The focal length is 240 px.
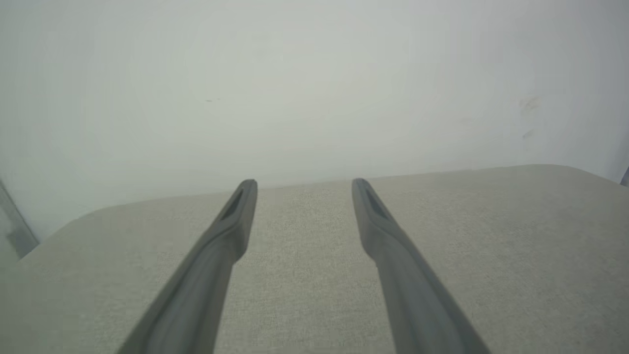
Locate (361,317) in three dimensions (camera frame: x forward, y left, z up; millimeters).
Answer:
(223, -46, -139)

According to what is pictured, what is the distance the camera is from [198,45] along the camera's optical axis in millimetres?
511

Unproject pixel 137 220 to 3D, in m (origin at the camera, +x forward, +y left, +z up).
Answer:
(0.398, 0.297, -0.086)

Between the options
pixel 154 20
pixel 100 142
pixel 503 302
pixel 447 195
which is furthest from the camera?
pixel 100 142

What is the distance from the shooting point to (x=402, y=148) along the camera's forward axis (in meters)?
0.659

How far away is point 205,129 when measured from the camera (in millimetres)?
580

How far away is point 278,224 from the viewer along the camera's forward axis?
1.180 feet

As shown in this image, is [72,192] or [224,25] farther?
[72,192]

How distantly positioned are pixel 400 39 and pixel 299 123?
1.000 ft

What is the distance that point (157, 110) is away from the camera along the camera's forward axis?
21.74 inches

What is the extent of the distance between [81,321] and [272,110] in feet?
1.579

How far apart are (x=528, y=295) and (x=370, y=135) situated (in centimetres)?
46.2

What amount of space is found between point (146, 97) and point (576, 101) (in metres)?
1.168

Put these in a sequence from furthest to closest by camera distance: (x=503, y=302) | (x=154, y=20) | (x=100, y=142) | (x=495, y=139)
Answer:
(x=495, y=139) → (x=100, y=142) → (x=154, y=20) → (x=503, y=302)

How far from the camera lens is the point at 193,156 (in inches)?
23.72

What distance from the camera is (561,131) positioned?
2.295 ft

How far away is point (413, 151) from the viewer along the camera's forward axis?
66.6cm

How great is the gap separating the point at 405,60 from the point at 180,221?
58.4 cm

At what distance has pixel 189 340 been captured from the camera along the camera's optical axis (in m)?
0.054

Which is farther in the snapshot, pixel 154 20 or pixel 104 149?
pixel 104 149

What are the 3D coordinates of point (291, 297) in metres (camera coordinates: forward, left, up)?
(0.247, 0.022, -0.132)

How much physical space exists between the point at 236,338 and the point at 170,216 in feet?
0.871
